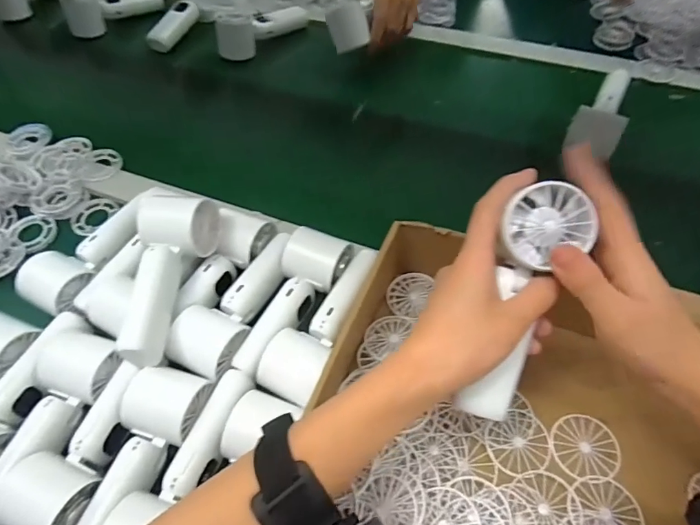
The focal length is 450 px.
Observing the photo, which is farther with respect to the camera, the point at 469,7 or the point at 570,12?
the point at 469,7

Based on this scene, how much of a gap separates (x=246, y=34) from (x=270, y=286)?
1.518 feet

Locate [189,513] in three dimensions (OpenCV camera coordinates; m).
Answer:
(-0.084, 0.132, 0.235)

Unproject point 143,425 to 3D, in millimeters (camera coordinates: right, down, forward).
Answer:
(-163, 129, 357)

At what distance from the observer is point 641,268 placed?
0.875ft

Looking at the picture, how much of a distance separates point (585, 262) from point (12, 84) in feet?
5.410

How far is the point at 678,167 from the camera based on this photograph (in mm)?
533

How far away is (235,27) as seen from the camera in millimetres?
685

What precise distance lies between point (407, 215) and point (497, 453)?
1.260 ft

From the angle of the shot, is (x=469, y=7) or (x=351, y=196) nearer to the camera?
(x=351, y=196)

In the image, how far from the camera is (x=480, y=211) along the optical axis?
11.33 inches

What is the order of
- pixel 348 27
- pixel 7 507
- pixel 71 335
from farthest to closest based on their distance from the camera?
pixel 348 27
pixel 71 335
pixel 7 507

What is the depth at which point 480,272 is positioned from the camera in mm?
273

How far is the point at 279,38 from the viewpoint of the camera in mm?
763

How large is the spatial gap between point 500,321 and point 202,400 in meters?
0.237

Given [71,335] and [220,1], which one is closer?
[71,335]

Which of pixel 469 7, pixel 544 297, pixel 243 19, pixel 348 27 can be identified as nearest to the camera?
pixel 544 297

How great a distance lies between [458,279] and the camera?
10.80 inches

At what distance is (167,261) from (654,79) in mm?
687

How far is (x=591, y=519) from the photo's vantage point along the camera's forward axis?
12.60 inches

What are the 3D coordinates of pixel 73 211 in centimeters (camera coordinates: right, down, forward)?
(-32.2, -5.9, 53.2)

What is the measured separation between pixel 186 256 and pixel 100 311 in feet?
0.302

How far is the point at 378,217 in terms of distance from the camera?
673 millimetres
